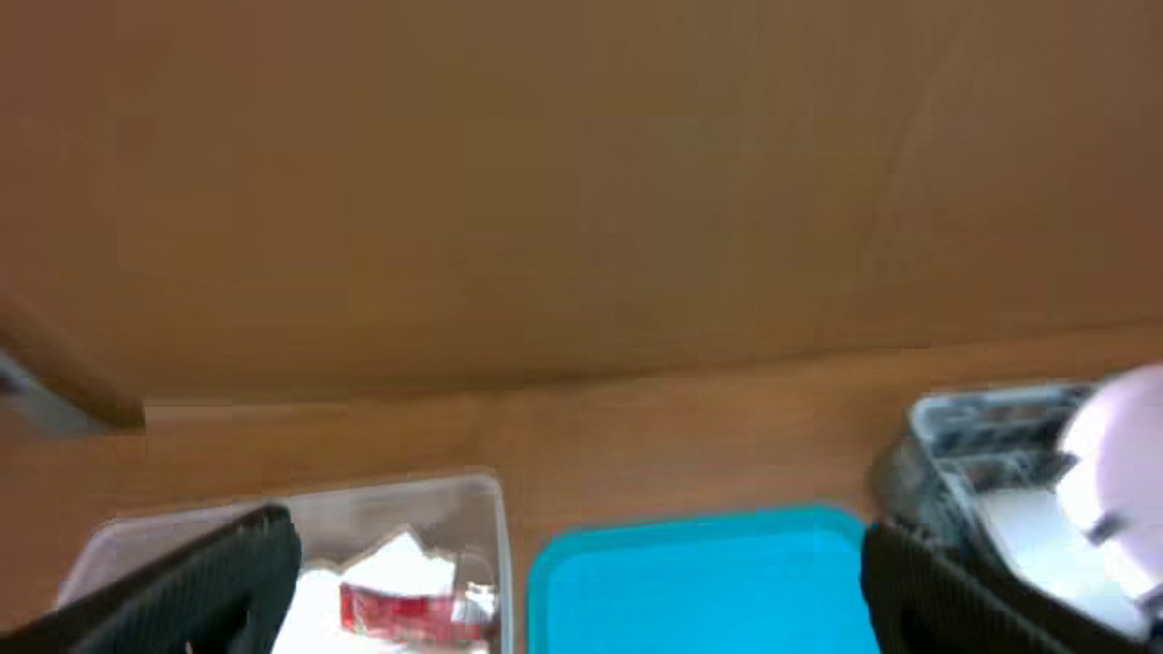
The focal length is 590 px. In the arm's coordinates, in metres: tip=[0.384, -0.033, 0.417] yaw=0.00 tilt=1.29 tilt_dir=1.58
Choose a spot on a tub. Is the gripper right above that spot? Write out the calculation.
Tub: pixel (486, 495)
Where the gripper would land: below the picture
Gap right in the picture ~ -0.086 m
Gap up in the picture ~ 0.214 m
Picture right, in the arm's axes = (cos(yaw), sin(yaw)) = (cos(0.00), sin(0.00)) = (1.000, 0.000)
Picture up, in the arm's axes = (-sin(yaw), cos(yaw)) = (0.000, 1.000)
Move = gap right * picture right + gap up * picture up = -0.086 * (1.000, 0.000) + 0.214 * (0.000, 1.000) = (-0.086, 0.214) m
Goal = tip + move = (0.384, -0.033) + (-0.086, 0.214) = (0.298, 0.181) m
Distance to move = sqrt((-0.086)**2 + 0.214**2) = 0.231 m
Lined up (within 0.02 m)? 0.231 >= 0.02, so no
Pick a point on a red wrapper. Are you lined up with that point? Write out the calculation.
Red wrapper: pixel (417, 614)
Where the gripper would land: below the picture
Gap right in the picture ~ -0.139 m
Gap up in the picture ~ 0.141 m
Picture right, in the arm's axes = (cos(yaw), sin(yaw)) = (cos(0.00), sin(0.00)) = (1.000, 0.000)
Picture up, in the arm's axes = (-sin(yaw), cos(yaw)) = (0.000, 1.000)
Move = gap right * picture right + gap up * picture up = -0.139 * (1.000, 0.000) + 0.141 * (0.000, 1.000) = (-0.139, 0.141) m
Goal = tip + move = (0.384, -0.033) + (-0.139, 0.141) = (0.245, 0.108) m
Distance to move = sqrt((-0.139)**2 + 0.141**2) = 0.198 m
Lined up (within 0.02 m)? 0.198 >= 0.02, so no
